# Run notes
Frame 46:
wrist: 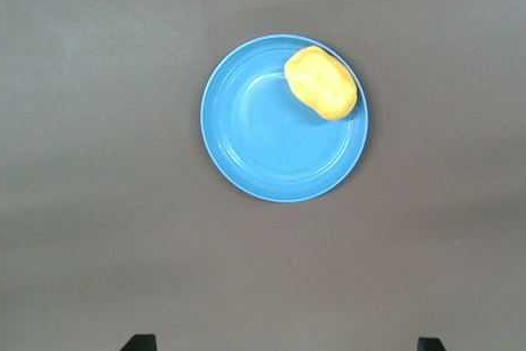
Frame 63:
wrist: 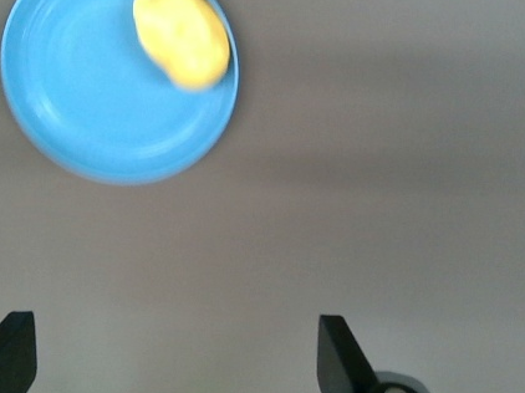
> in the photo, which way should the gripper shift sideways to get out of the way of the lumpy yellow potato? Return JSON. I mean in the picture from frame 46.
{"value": "left"}
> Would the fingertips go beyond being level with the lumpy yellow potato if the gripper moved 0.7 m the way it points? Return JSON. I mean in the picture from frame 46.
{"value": true}
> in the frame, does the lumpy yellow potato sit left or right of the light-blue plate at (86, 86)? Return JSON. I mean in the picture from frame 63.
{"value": "right"}
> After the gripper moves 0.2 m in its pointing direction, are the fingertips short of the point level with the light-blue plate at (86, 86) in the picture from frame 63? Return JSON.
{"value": true}
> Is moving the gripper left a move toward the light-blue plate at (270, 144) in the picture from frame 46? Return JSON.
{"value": true}
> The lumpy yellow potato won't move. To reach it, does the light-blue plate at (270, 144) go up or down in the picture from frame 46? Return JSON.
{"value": "up"}
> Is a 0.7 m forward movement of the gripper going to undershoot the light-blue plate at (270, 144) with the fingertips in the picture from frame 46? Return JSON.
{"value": false}
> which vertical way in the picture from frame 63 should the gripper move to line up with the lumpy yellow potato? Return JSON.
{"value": "up"}
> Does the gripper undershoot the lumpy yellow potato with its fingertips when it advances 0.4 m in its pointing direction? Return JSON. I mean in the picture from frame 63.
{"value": false}
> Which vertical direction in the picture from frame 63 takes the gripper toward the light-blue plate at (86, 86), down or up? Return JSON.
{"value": "up"}
